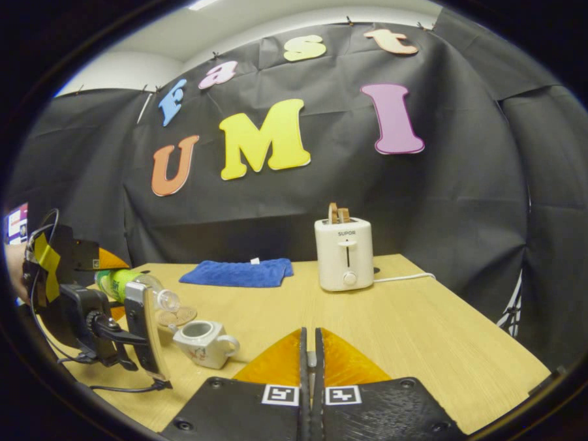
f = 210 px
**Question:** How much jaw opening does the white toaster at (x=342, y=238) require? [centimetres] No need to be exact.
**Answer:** Around 12 cm across.

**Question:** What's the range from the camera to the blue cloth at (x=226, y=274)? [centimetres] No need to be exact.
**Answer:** Looks like 58 cm.

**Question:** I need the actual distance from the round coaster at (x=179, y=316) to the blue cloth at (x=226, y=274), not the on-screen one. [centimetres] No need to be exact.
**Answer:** Close to 25 cm.

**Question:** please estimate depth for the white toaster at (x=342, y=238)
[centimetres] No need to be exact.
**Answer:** The depth is 42 cm.

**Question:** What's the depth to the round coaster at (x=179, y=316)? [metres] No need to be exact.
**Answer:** It's 0.33 m away.

